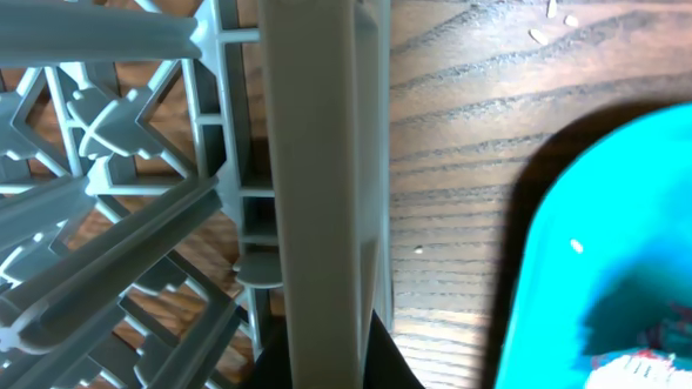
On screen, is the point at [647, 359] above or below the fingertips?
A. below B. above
A. below

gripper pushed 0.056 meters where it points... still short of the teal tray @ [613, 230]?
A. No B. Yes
A. No

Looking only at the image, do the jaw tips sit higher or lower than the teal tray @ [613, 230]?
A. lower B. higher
A. lower

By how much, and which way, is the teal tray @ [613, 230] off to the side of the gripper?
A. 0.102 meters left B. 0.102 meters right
B. 0.102 meters right

